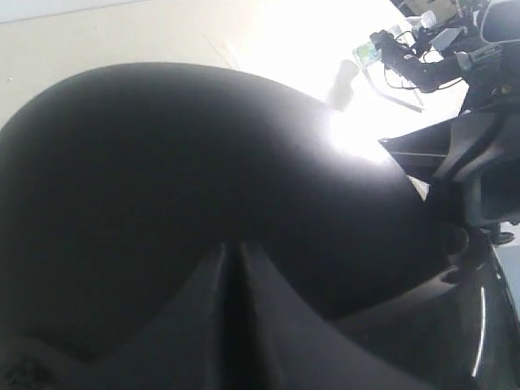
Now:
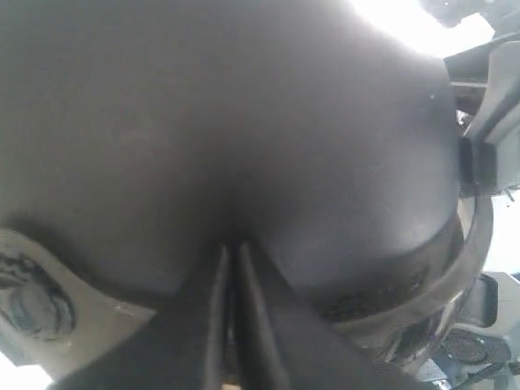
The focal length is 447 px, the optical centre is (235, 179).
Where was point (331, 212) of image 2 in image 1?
out of view
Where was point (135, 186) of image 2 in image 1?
out of view
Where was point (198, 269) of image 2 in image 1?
on the gripper
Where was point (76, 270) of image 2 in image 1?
out of view
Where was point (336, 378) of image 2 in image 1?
on the gripper
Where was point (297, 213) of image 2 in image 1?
out of view
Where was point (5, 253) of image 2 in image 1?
out of view
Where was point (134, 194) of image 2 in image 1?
out of view
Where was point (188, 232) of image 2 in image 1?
out of view
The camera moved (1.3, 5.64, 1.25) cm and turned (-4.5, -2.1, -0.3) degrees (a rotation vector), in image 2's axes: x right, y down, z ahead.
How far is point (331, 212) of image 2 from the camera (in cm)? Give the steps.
Same point in image 1: out of view, so can't triangulate
Depth ≈ 12.5 cm
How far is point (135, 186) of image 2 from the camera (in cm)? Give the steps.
Same point in image 1: out of view, so can't triangulate
Depth ≈ 11.4 cm
